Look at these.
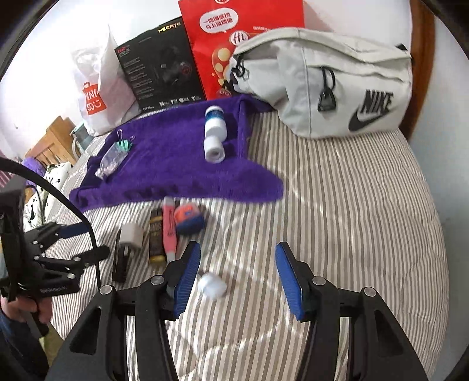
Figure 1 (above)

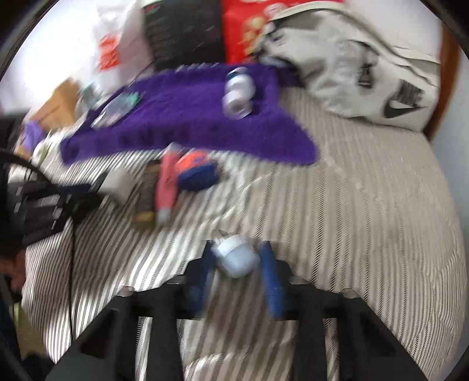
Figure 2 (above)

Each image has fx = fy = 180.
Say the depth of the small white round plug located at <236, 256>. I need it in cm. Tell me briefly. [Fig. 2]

Somewhere near 10.3 cm.

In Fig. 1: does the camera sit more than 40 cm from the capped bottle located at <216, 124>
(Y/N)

N

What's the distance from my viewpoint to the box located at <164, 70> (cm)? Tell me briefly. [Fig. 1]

It's 32.3 cm away.

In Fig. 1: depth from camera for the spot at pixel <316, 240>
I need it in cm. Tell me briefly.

Maybe 18.4 cm.

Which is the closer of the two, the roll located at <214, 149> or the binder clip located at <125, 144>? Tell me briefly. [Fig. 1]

The roll.

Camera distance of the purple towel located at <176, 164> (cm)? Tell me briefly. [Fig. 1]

Maybe 27.9 cm.

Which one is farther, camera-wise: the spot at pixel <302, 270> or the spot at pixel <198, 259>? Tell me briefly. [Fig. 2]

The spot at pixel <302, 270> is farther.

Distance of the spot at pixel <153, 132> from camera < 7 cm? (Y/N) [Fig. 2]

N

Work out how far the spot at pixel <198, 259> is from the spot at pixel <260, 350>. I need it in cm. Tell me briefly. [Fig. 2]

Somewhere around 7.6 cm.

